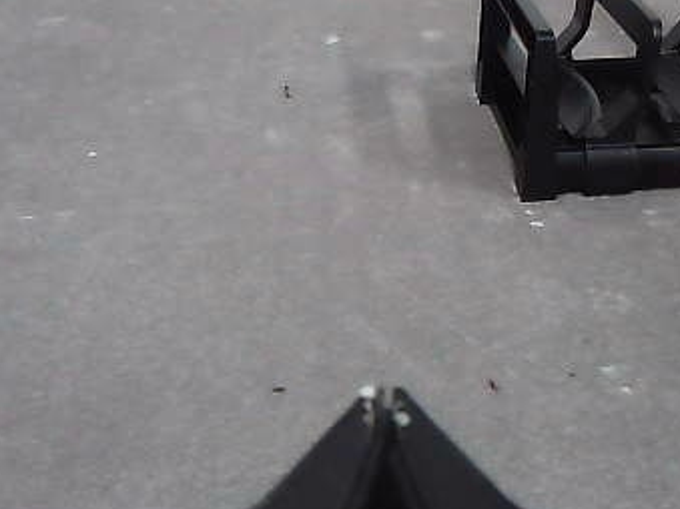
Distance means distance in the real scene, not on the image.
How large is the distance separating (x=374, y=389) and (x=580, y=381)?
7.2 centimetres

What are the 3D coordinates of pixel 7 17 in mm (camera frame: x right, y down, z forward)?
(-222, -159, 621)

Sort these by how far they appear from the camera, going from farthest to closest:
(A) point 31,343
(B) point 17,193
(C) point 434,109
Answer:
1. (C) point 434,109
2. (B) point 17,193
3. (A) point 31,343

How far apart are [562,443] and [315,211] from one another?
0.16 meters

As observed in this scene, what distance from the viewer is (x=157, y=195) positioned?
42.2cm

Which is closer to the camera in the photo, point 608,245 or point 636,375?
point 636,375

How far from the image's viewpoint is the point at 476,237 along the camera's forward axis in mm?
386

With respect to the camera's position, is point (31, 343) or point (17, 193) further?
point (17, 193)

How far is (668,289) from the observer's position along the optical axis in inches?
13.86

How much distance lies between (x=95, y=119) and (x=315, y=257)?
7.08 inches

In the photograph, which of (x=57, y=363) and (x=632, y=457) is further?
(x=57, y=363)

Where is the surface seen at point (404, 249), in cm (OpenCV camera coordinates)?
(2.7, -0.2, 38.1)

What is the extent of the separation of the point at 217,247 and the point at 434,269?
0.09 meters

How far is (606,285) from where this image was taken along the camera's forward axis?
355mm

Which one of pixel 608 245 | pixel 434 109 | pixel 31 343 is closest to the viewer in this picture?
pixel 31 343

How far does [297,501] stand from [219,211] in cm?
32.0

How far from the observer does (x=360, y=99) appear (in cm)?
50.1

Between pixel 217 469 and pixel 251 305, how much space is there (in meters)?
0.08

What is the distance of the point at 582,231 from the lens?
0.39 m

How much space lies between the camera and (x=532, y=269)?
0.37 meters

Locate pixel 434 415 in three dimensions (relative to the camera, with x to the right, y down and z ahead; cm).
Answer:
(3.1, 5.3, 30.1)

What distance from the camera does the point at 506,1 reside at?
42.4 centimetres

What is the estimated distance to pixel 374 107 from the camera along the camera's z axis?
1.619 feet
